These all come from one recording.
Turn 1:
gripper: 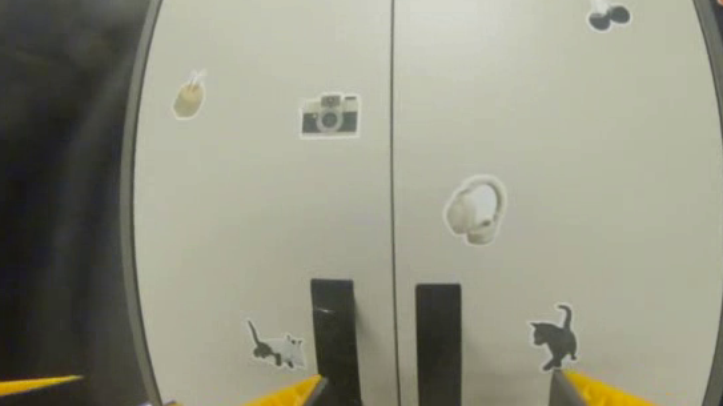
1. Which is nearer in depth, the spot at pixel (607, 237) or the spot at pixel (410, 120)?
spot at pixel (607, 237)
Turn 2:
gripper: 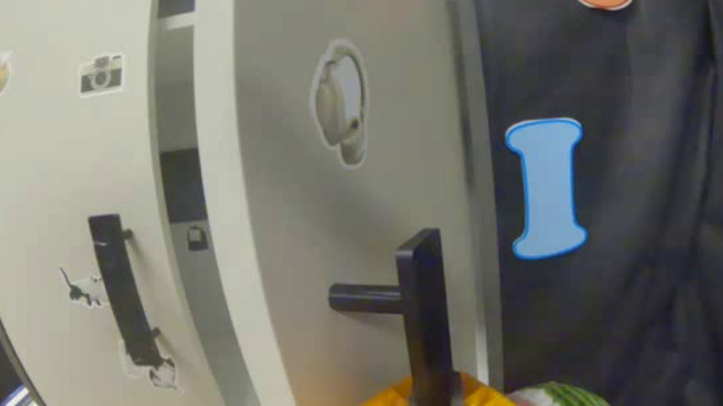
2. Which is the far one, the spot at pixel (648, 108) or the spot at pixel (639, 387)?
spot at pixel (639, 387)
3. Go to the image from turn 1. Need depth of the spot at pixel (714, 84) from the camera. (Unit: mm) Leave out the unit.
230
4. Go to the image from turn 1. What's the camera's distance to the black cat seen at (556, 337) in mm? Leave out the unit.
261
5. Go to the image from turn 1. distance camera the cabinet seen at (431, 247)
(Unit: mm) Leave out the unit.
288
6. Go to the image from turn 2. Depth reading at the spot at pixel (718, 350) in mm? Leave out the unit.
687
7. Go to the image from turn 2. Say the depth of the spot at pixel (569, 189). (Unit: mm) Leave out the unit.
742
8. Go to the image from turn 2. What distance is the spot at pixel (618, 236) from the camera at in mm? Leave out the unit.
729
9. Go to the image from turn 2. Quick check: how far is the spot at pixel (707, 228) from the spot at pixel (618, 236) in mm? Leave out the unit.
234
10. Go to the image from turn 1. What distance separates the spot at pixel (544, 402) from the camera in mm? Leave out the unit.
262
